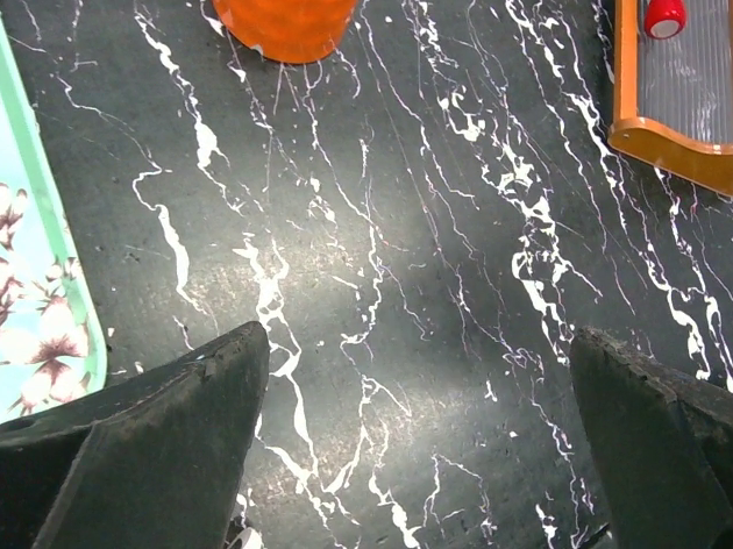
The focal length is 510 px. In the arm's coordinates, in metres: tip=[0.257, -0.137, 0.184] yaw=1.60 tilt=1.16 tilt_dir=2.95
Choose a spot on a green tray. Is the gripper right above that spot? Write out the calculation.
Green tray: at (22, 334)
Going straight down, the gripper lands at: (292, 362)
Error right in the picture ≈ -0.131 m
Error up in the picture ≈ 0.009 m
Picture right, in the arm's axes = (cos(yaw), sin(yaw)) = (cos(1.60), sin(1.60)) = (-0.029, 1.000)
Picture up, in the arm's axes = (-sin(yaw), cos(yaw)) = (-1.000, -0.029)
Move = error right × picture right + error up × picture up = -0.131 × (-0.029, 1.000) + 0.009 × (-1.000, -0.029) = (-0.005, -0.131) m
New position = tip + move = (0.257, -0.137) + (-0.005, -0.131) = (0.252, -0.268) m
Distance to move = √((-0.005)² + (-0.131)²) = 0.131 m
Lined up (within 0.02 m)? 0.131 ≥ 0.02, so no
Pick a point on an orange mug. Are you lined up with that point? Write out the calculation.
Orange mug: at (289, 22)
Going straight down, the gripper lands at: (292, 362)
Error right in the picture ≈ -0.024 m
Error up in the picture ≈ 0.196 m
Picture right, in the arm's axes = (cos(yaw), sin(yaw)) = (cos(1.60), sin(1.60)) = (-0.029, 1.000)
Picture up, in the arm's axes = (-sin(yaw), cos(yaw)) = (-1.000, -0.029)
Move = error right × picture right + error up × picture up = -0.024 × (-0.029, 1.000) + 0.196 × (-1.000, -0.029) = (-0.195, -0.030) m
New position = tip + move = (0.257, -0.137) + (-0.195, -0.030) = (0.062, -0.167) m
Distance to move = √((-0.195)² + (-0.030)²) = 0.197 m
Lined up (within 0.02 m)? 0.197 ≥ 0.02, so no
